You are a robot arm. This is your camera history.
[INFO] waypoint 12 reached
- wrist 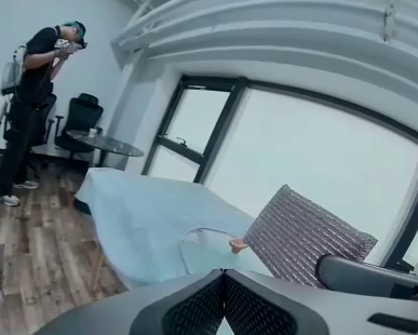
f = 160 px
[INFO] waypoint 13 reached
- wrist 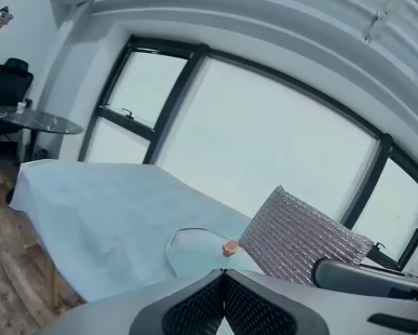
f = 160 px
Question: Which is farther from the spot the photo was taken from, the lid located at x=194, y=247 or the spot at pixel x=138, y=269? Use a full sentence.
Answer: In terms of distance to the camera, between the lid located at x=194, y=247 and the spot at pixel x=138, y=269 the larger belongs to the lid located at x=194, y=247.

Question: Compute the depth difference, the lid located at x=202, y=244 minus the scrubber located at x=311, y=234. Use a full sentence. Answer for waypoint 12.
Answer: The depth of the lid located at x=202, y=244 minus the depth of the scrubber located at x=311, y=234 comes out to 313 mm.

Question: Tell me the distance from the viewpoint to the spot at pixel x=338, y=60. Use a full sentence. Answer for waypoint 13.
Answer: The spot at pixel x=338, y=60 has a depth from the camera of 774 mm.

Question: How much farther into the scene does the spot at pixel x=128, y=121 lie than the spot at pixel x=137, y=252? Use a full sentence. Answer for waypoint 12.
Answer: Depth-wise, the spot at pixel x=128, y=121 exceeds the spot at pixel x=137, y=252 by 1790 mm.

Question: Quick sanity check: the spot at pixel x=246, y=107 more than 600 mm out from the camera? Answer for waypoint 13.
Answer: Yep.

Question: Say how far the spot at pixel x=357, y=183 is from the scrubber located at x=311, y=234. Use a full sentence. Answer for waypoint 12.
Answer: In the real scene, the spot at pixel x=357, y=183 and the scrubber located at x=311, y=234 are separated by 1189 mm, point to point.

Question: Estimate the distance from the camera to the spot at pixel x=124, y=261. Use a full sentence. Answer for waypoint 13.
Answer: Measured from the camera, the spot at pixel x=124, y=261 is 270 mm away.

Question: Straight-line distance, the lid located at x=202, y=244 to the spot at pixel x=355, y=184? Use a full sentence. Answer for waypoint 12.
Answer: The segment joining the lid located at x=202, y=244 and the spot at pixel x=355, y=184 has a length of 1130 mm.

